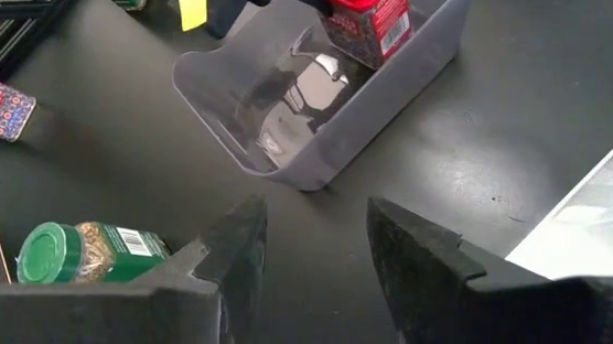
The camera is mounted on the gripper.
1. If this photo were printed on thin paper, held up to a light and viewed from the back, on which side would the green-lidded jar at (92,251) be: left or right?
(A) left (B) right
(B) right
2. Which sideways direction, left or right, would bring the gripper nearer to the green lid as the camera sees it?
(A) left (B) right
(A) left
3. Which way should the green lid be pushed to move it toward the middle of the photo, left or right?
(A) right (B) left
(A) right
